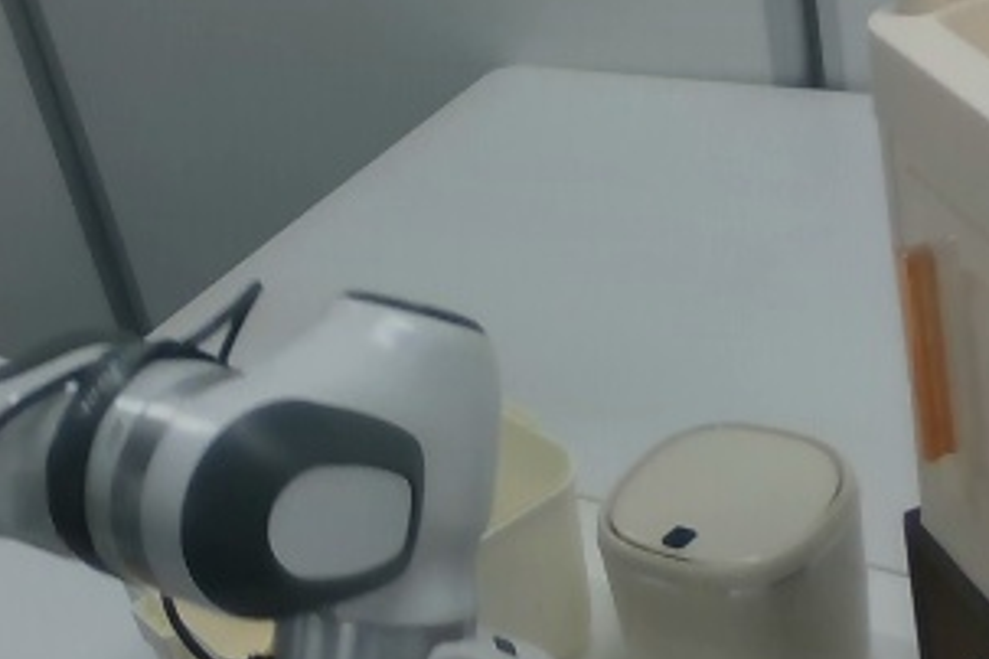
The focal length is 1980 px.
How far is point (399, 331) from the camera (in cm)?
79.9
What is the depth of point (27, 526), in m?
0.81
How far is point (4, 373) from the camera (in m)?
0.82
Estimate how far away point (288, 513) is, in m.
0.74
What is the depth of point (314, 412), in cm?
76.0
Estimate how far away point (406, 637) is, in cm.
82.0
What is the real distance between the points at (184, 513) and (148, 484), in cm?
2.3
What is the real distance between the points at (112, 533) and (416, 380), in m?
0.14
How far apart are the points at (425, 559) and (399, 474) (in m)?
0.06
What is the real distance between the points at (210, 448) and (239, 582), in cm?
5.2
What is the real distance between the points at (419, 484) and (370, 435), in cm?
3.5
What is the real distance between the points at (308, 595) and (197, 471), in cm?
6.8
